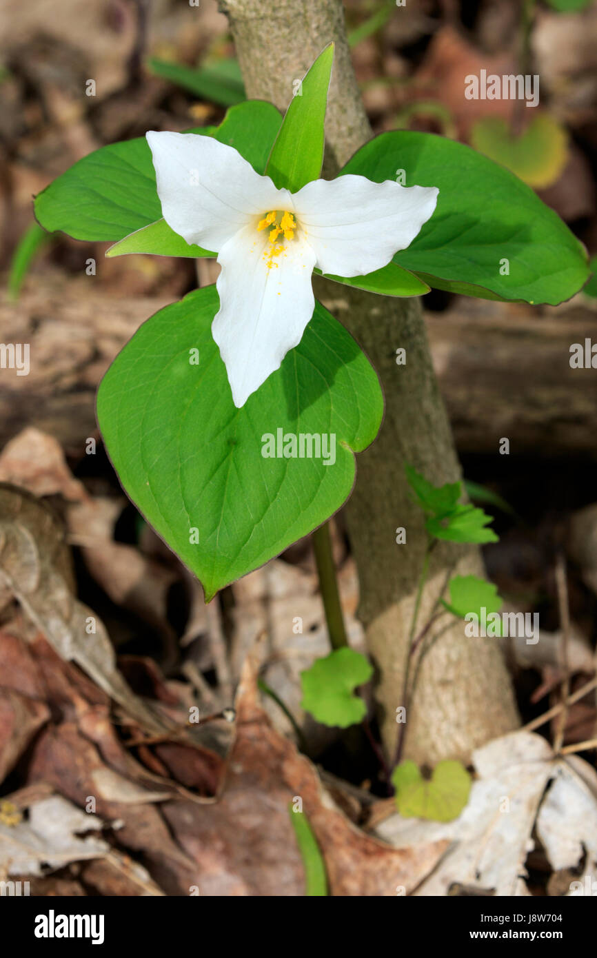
the green stem at (409,645) est. width: 0.2 cm
the large green leaf at (227,442)_width: 9.8 cm
distance the large green leaf at (227,442) to the green stem at (409,645): 15.0 cm
the white trillium flower at (276,240) / the dry brown leaf at (272,825) distance: 25.5 cm
